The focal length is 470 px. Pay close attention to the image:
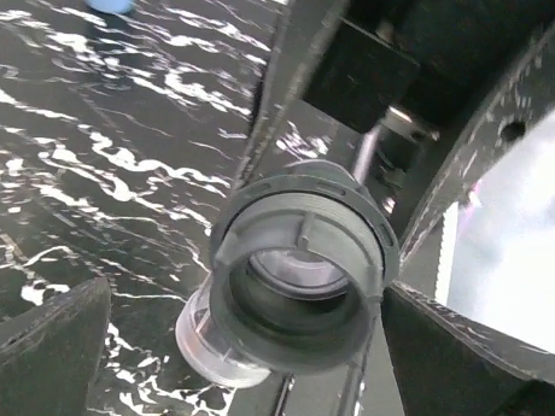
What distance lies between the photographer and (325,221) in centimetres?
14.6

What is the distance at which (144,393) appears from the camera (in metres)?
0.37

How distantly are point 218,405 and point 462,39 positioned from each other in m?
0.32

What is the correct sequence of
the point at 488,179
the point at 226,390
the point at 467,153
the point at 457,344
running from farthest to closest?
the point at 488,179
the point at 226,390
the point at 467,153
the point at 457,344

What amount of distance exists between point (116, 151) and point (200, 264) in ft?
0.53

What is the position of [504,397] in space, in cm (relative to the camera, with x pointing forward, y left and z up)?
(8.0, -3.9, -3.2)

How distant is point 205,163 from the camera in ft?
1.72

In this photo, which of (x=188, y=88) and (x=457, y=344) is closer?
(x=457, y=344)

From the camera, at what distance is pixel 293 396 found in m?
0.40

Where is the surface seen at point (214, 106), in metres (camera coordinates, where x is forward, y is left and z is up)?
(0.577, 0.078, 0.123)

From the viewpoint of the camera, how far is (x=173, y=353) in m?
0.39

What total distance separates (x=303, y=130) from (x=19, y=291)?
1.202 ft

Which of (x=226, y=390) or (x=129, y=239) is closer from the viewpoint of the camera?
(x=226, y=390)

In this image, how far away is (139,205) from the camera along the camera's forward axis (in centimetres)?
46.9

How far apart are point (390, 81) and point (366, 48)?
0.02m

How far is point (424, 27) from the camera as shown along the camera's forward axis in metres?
0.18

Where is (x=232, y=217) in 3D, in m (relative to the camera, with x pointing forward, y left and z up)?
(0.164, 0.016, -0.003)

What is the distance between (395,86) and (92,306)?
14.7 centimetres

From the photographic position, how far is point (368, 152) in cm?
58.6

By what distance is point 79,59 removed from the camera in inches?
22.25

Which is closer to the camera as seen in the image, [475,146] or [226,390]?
[475,146]

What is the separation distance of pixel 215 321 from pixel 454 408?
8.6 centimetres

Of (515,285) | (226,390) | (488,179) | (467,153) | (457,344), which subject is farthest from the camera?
(488,179)
